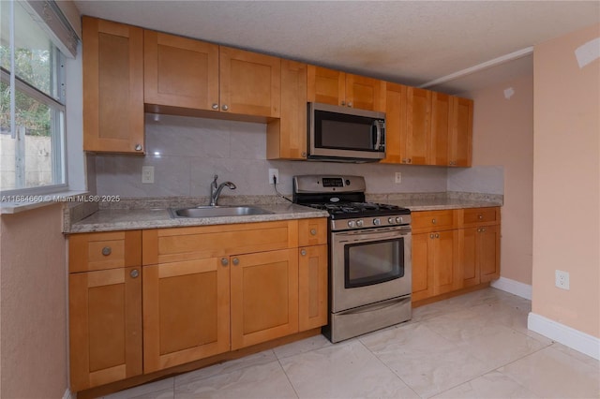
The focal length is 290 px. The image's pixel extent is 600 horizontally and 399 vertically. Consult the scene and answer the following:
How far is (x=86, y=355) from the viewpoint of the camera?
1414 mm

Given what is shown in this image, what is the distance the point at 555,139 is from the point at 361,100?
137cm

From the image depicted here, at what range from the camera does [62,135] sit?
5.20ft

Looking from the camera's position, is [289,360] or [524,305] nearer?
[289,360]

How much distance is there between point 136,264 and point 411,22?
206 centimetres

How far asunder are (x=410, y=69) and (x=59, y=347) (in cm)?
298

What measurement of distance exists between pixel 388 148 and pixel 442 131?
723mm

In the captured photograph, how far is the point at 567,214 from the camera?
194 cm

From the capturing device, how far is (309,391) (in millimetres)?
1534

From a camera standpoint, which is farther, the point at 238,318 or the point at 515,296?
the point at 515,296

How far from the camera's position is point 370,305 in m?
2.10

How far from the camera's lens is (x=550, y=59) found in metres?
2.00

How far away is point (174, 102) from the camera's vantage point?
180cm

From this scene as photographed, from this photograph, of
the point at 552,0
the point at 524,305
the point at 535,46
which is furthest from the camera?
the point at 524,305

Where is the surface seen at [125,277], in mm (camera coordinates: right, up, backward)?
(-879, -393, -1463)

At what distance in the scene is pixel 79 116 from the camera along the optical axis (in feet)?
5.32

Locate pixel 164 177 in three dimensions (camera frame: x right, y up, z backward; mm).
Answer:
(-970, 158, -2084)

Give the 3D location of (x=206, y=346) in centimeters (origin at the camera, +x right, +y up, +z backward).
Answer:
(-53, -83, -165)

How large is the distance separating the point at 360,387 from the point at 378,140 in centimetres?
178

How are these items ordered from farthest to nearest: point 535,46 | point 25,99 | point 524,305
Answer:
point 524,305 → point 535,46 → point 25,99

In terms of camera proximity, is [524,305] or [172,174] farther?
[524,305]

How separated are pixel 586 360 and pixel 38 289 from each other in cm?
292

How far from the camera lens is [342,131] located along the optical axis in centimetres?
232
